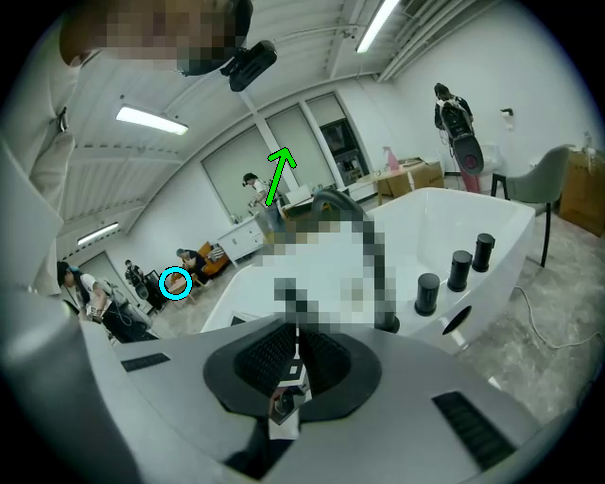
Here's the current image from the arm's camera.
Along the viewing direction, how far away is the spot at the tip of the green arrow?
Close to 2.63 metres.
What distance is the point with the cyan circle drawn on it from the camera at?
I'd estimate 2.31 metres.
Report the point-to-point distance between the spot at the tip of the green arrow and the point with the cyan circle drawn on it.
It comes to 3.53 metres.
